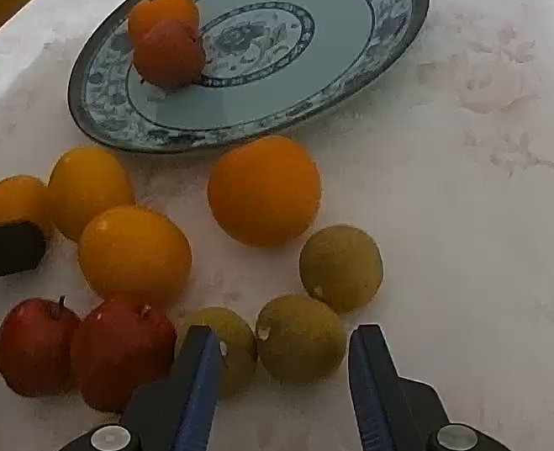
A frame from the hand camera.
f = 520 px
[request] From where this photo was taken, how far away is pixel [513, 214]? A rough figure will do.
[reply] 151 mm
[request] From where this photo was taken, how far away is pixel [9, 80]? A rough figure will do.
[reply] 305 mm
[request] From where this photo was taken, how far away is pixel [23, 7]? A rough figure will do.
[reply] 392 mm
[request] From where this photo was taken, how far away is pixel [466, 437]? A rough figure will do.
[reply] 75 mm
